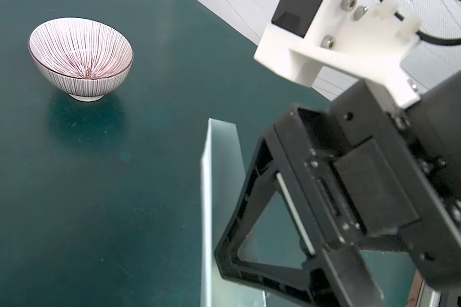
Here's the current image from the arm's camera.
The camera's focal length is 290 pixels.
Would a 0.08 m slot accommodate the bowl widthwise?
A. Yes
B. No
B.
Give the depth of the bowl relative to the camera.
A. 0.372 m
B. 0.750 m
A.
